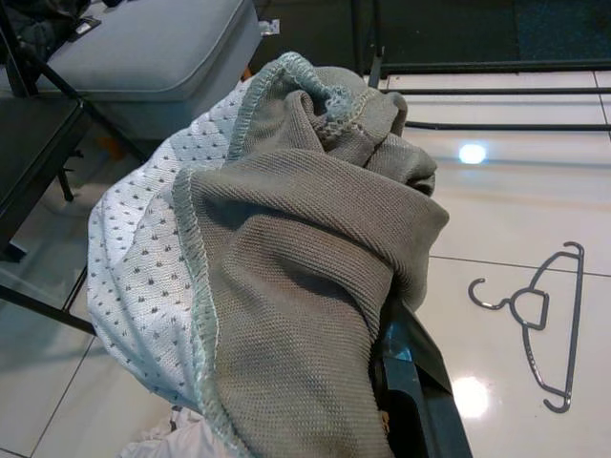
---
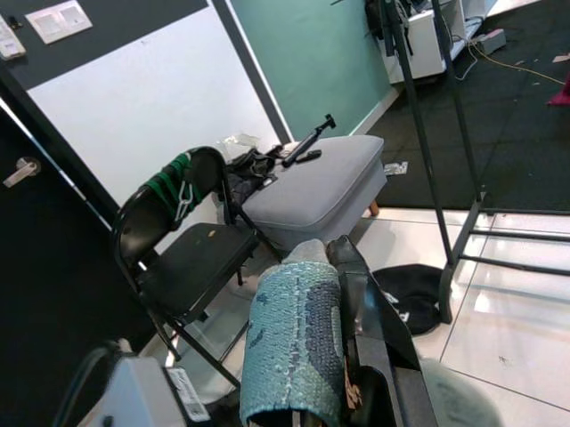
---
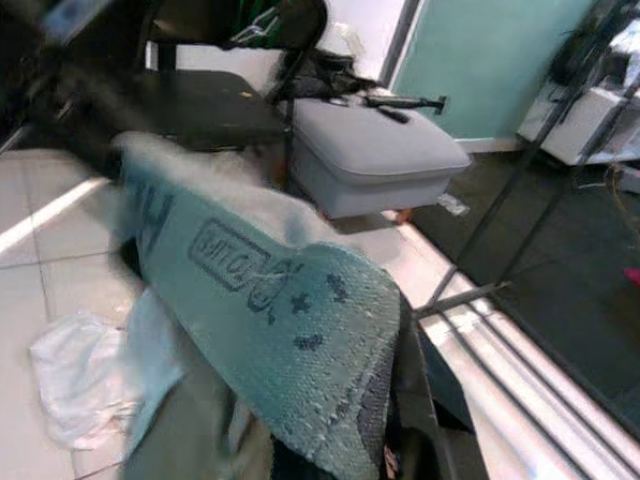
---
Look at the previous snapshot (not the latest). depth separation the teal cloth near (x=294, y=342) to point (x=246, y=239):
1.039 meters.
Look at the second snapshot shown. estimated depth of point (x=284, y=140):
1.674 meters.
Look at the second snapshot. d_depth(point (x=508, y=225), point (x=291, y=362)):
1.090 meters.
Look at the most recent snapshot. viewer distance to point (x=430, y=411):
0.065 meters.
